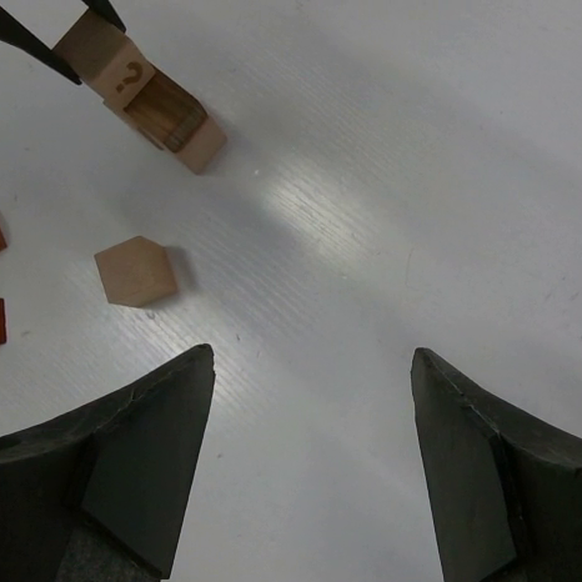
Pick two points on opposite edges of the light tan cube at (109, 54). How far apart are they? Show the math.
Real size ≈ 3.0 cm
Edge pixels: (83, 81), (127, 38)
Apparent size = √((127 − 83)² + (81 − 38)²) = 62 px
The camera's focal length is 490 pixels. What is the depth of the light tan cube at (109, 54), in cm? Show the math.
Distance = focal length × real size ÷ apparent size = 490 × 3.0 ÷ 62 = 23.7 cm
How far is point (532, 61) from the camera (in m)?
0.286
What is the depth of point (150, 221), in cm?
30.4
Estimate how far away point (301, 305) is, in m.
0.286
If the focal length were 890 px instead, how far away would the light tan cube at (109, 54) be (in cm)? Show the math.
Distance = focal length × real size ÷ apparent size = 890 × 3.0 ÷ 62 = 43.1 cm
